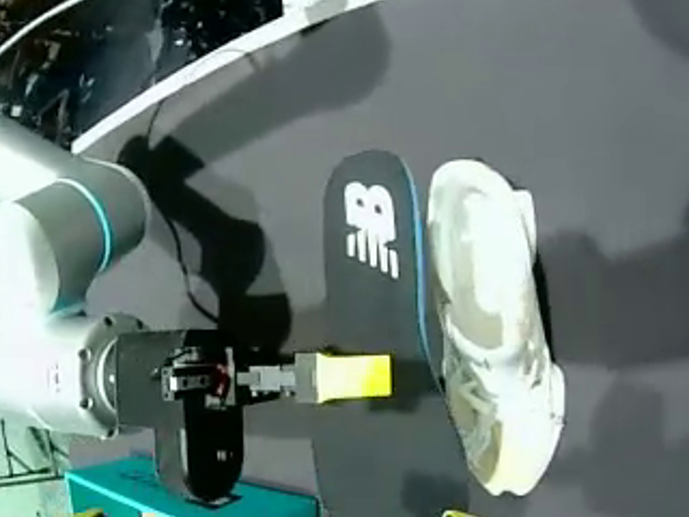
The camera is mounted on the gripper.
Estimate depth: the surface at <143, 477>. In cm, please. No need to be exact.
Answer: 54 centimeters
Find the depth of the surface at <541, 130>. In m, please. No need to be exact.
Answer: 0.42 meters
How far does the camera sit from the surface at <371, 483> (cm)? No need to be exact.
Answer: 23 centimeters
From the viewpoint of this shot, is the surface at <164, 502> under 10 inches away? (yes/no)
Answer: No
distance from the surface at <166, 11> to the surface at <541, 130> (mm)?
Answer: 2165 millimeters
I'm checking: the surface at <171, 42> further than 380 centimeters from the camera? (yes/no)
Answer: No
